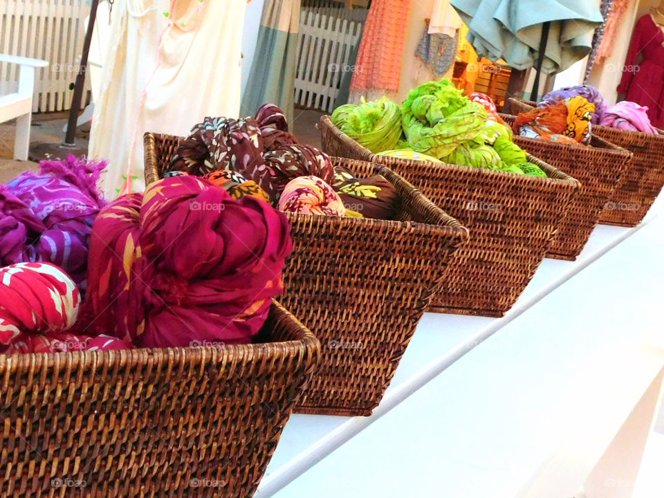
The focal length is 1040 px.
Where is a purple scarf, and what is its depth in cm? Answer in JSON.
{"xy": [574, 93], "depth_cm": 270.5}
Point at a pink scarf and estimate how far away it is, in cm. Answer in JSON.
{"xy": [628, 117], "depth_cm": 270.3}
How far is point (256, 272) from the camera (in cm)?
130.1
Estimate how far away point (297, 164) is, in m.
1.621
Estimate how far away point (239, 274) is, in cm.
129.9
